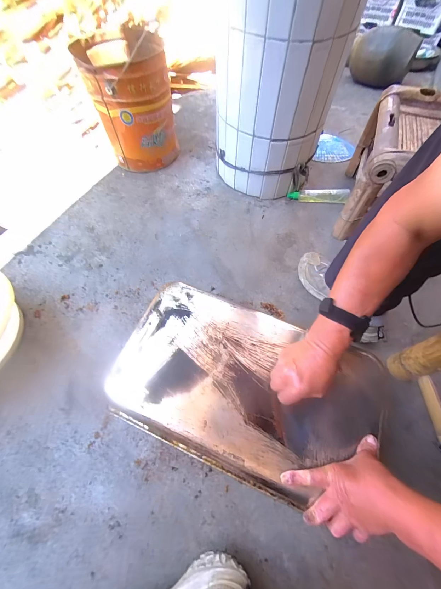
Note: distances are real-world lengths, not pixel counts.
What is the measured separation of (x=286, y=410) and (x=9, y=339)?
2.267 ft

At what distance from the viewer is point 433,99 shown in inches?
25.42

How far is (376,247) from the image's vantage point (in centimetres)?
33.0

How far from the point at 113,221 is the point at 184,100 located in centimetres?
85.0

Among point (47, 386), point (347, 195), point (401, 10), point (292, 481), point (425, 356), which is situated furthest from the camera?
point (401, 10)

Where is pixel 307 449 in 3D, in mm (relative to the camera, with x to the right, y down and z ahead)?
(145, 259, 403)

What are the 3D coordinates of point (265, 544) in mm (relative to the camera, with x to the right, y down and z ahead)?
(89, 490, 472)

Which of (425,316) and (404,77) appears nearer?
(425,316)

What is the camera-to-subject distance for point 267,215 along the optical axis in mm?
868

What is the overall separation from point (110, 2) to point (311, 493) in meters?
2.903

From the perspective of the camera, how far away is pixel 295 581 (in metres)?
0.450

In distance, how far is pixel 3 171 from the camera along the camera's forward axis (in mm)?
2003

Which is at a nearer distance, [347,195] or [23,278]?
[23,278]

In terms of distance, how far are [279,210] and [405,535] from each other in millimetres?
831

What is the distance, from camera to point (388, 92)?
680 millimetres

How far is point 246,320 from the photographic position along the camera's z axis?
0.512 m

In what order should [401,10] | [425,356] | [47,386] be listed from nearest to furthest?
[425,356] < [47,386] < [401,10]

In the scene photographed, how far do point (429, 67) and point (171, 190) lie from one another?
1881mm

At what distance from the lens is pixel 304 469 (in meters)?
0.378

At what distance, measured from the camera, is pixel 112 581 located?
0.440 m

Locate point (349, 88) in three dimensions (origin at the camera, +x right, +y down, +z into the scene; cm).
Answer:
(82.8, -131.6, 154.0)

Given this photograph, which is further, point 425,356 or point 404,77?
point 404,77

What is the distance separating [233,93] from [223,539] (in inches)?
51.20
